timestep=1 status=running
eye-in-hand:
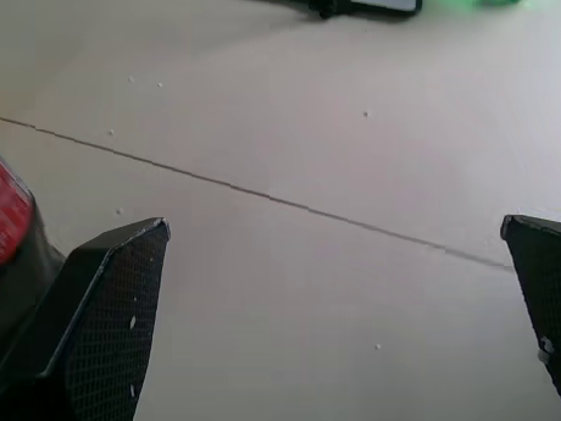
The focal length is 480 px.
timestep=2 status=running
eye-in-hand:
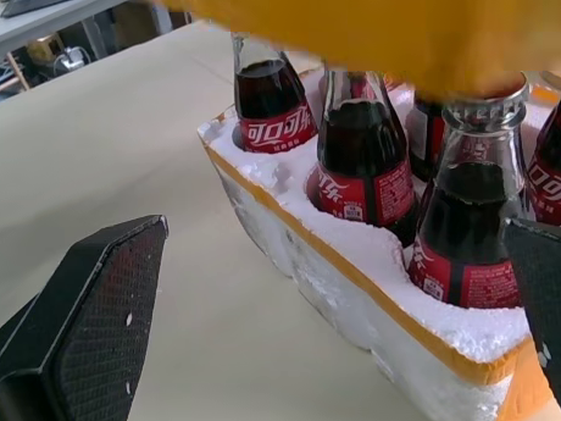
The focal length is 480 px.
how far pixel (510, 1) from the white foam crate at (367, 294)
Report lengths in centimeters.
15.0 centimeters
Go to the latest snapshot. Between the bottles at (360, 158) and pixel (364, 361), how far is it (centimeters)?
12.7 centimeters
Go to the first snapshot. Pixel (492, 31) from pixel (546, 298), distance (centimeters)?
37.4 centimeters
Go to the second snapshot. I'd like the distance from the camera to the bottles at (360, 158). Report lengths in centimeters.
24.0 centimeters
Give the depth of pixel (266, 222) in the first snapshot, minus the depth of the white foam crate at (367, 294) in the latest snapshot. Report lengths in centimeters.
3.6 centimeters
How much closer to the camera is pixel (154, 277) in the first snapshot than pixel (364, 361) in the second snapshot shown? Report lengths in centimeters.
19.8 centimeters
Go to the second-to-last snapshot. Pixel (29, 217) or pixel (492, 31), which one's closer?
Pixel (29, 217)
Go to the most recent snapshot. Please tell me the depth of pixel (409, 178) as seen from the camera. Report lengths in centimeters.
25.9 centimeters
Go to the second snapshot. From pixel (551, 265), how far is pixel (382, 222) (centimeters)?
17.2 centimeters
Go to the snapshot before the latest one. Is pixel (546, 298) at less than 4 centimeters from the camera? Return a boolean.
False
